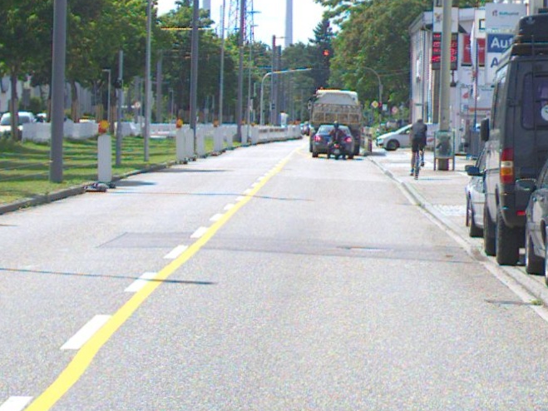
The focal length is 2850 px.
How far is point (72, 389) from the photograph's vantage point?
16052 millimetres

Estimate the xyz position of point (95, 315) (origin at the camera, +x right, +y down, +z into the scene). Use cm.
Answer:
(-135, 83, 2160)

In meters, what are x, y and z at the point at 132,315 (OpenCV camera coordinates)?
(-1.06, 0.83, 21.51)

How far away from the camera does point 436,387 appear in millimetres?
16756

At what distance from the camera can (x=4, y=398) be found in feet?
51.8

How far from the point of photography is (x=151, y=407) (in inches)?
603

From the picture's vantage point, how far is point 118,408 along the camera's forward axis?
15.3 metres

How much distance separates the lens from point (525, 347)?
1998 centimetres

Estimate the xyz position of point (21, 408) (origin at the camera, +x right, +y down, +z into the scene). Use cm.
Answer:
(-135, 107, 1527)

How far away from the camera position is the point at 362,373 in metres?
17.6

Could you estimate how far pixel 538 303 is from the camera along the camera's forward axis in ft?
83.9

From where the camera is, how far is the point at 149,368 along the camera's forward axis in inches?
686
